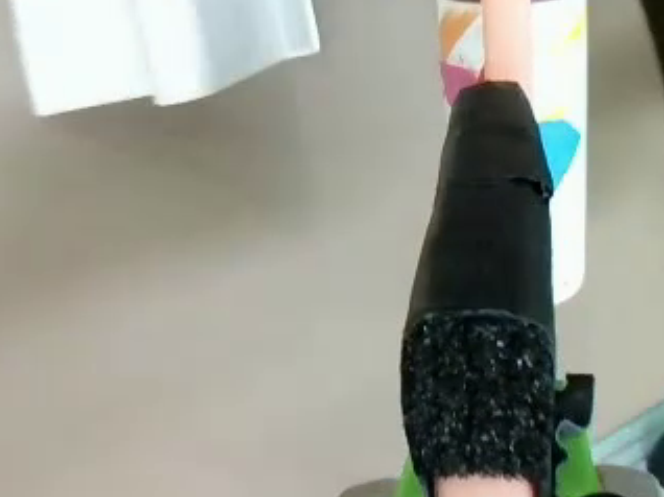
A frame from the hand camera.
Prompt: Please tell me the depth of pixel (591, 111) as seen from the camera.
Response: 18.7 in

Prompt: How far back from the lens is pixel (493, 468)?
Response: 3.7 in

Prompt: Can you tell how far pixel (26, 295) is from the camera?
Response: 14.6 in

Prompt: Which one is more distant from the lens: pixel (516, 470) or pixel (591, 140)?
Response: pixel (591, 140)

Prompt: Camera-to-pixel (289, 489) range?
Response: 18.1 in

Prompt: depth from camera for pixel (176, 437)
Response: 16.6 in

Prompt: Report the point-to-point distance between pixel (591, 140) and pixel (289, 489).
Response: 11.9 in

